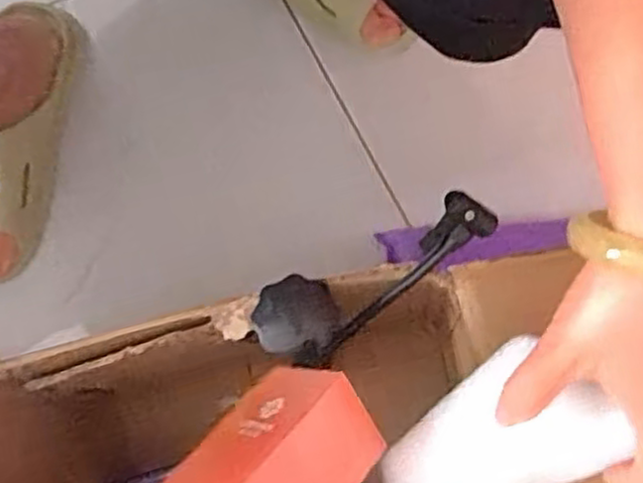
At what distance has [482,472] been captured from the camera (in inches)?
13.20

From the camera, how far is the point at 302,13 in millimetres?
680

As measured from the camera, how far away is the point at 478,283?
16.60 inches

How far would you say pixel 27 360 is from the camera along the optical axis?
468 millimetres

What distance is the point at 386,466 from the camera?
370 mm

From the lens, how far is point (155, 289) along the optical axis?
66.4cm

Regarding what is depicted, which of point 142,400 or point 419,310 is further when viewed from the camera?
point 142,400

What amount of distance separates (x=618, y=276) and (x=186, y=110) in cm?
50.8

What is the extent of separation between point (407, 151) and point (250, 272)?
178 millimetres

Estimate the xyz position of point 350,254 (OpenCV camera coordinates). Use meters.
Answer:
(0.029, 0.012, 0.661)

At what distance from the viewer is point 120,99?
0.699 meters

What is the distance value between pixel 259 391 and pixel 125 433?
0.833 feet

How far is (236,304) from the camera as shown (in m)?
0.443

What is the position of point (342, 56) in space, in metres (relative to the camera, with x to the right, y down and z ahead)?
(0.022, -0.166, 0.666)

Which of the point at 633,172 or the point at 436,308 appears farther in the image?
the point at 436,308

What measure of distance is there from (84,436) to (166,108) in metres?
0.294

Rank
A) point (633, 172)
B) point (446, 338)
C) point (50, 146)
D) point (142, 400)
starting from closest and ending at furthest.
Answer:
point (633, 172) < point (446, 338) < point (142, 400) < point (50, 146)

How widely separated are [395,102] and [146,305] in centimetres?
27.8

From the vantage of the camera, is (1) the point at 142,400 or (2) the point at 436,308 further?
(1) the point at 142,400

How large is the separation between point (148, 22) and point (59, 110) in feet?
0.367

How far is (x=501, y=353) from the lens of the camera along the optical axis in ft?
1.086

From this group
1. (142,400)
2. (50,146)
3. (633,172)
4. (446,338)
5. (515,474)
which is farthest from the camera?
(50,146)

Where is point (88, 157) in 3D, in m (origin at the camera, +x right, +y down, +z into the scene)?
(-0.197, -0.073, 0.685)
